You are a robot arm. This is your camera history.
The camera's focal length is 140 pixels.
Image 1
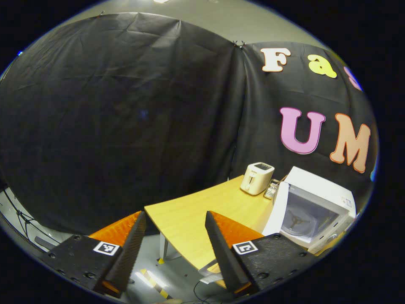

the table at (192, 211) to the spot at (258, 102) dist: 88.8 centimeters
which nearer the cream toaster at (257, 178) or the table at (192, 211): the table
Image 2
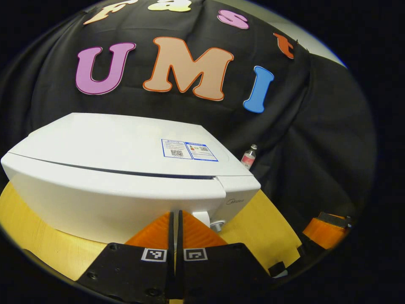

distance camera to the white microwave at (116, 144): 16.6 centimeters
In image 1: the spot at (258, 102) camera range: 86.7 centimeters
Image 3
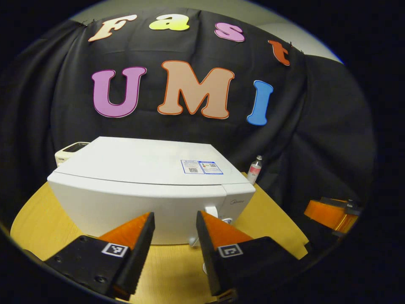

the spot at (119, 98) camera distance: 50.6 centimeters
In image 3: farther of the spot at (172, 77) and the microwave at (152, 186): the spot at (172, 77)
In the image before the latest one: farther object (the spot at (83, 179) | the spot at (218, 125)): the spot at (218, 125)
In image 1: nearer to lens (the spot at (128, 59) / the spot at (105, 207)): the spot at (128, 59)
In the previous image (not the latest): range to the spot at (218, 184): 15.8 centimeters
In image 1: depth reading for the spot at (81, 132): 38.9 centimeters
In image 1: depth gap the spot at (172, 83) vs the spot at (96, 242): 54.2 centimeters
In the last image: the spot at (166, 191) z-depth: 19.3 centimeters
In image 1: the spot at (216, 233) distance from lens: 9.7 centimeters
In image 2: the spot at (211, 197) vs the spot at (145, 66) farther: the spot at (145, 66)
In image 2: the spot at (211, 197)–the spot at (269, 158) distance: 78.8 centimeters
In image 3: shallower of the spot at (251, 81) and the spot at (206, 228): the spot at (206, 228)
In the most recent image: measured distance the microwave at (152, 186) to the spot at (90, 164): 14.2 centimeters
